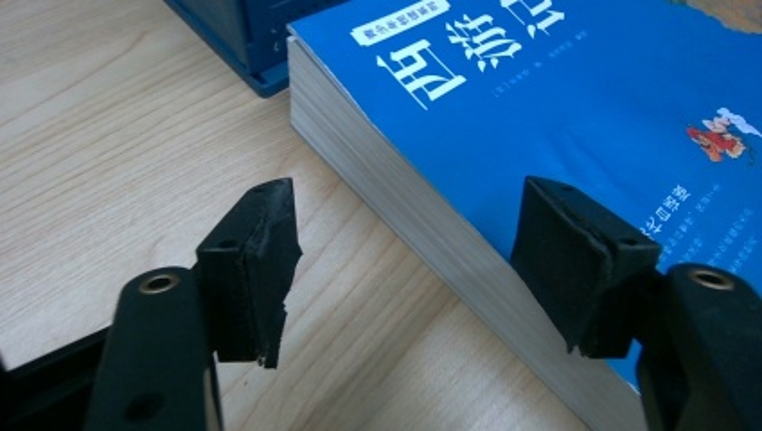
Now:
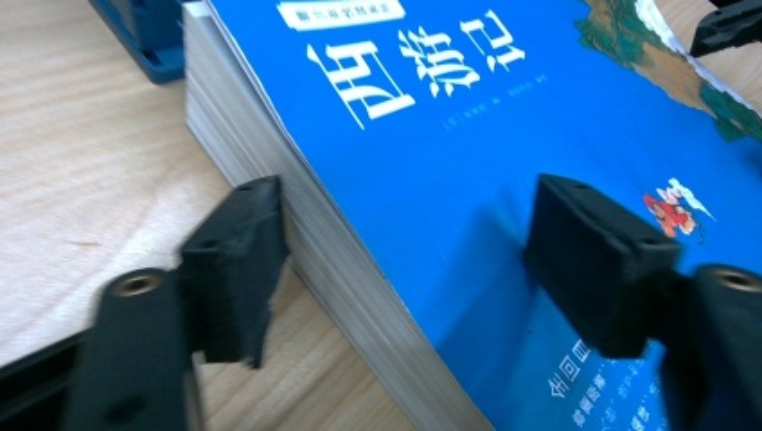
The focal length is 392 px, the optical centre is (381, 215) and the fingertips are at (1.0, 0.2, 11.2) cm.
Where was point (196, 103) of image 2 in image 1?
[298, 106]
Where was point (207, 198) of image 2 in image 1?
[314, 178]
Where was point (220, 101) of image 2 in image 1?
[317, 101]
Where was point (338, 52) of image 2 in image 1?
[400, 55]
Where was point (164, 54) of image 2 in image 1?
[268, 74]
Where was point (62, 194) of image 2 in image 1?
[219, 187]
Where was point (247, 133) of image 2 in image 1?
[341, 123]
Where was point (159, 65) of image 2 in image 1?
[265, 83]
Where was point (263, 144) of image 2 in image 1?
[355, 129]
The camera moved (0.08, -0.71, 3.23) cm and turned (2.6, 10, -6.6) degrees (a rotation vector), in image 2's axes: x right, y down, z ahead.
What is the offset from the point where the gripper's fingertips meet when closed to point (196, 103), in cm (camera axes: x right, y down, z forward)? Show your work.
In image 1: (298, 106)
Lens distortion: small
Without the rotation = (298, 106) rotated by (-2.6, -10, 6.6) degrees = (238, 107)
Parallax in x = 238 - 196 = 42 px
Pixels from centre = 238 - 381 = -143 px
Depth = (focal length * move right - pixels from centre * move ahead) / parallax = (392 * 0.08 - (-143) * 3.23) / 42 = (31.36 - (-461.89)) / 42 = 493.25 / 42 = 11.7 cm
Right of the camera = (x - centre x) * depth / focal length = (196 - 381) * 11.7 / 392 = -5.5 cm
Down from the camera = (y - centre y) * depth / focal length = (103 - 215) * 11.7 / 392 = -3.3 cm
From the fingertips = (right, down, depth) - fingertips = (-5.5, -3.3, 11.7) - (1.0, 0.2, 11.2) = (-6.5, -3.5, 0.5) cm
Would the fingertips close on that exact spot? no
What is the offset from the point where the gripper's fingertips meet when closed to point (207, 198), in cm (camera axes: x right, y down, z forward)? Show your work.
In image 1: (314, 178)
Lens distortion: small
Without the rotation = (314, 178) rotated by (-2.6, -10, 6.6) degrees = (245, 183)
Parallax in x = 245 - 207 = 38 px
Pixels from centre = 245 - 381 = -136 px
Depth = (focal length * move right - pixels from centre * move ahead) / parallax = (392 * 0.08 - (-136) * 3.23) / 38 = (31.36 - (-439.28)) / 38 = 470.64 / 38 = 12.4 cm
Right of the camera = (x - centre x) * depth / focal length = (207 - 381) * 12.4 / 392 = -5.5 cm
Down from the camera = (y - centre y) * depth / focal length = (198 - 215) * 12.4 / 392 = -0.5 cm
From the fingertips = (right, down, depth) - fingertips = (-5.5, -0.5, 12.4) - (1.0, 0.2, 11.2) = (-6.5, -0.7, 1.2) cm
Would the fingertips close on that exact spot? no
